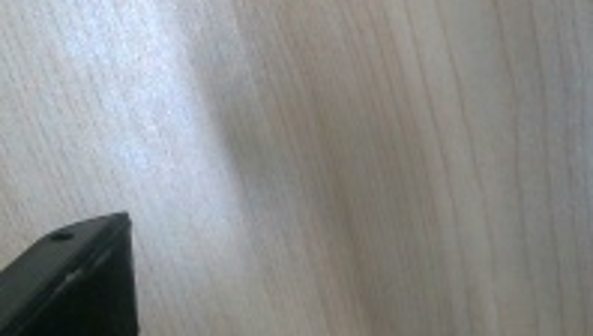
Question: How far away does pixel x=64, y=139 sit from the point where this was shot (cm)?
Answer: 14.8 cm

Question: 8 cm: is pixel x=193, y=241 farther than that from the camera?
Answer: yes

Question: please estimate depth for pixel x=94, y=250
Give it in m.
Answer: 0.087 m

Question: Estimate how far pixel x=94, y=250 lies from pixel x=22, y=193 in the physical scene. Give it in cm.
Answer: 7.3 cm

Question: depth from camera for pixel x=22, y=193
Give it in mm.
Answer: 151 mm

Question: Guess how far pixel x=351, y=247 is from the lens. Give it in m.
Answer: 0.150 m

